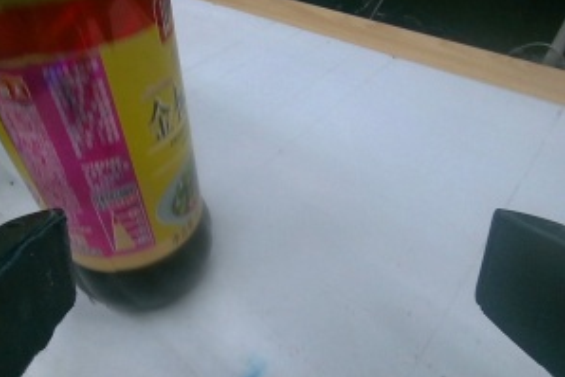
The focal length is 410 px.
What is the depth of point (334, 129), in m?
0.264
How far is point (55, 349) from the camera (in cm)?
16.7
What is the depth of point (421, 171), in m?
0.233
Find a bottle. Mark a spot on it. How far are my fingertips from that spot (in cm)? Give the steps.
Where the fingertips would meet: at (272, 234), depth ≈ 11.2 cm
Bottle: at (63, 46), depth ≈ 9.5 cm
Ahead = object depth − fingertip depth = 9.5 − 11.2 = -1.7 cm
Right of the fingertips ≈ -5.0 cm
Down from the fingertips ≈ -4.5 cm
Total distance = √(ahead² + right² + down²) = √((-1.7)² + (-5.0)² + (-4.5)²) = 6.9 cm
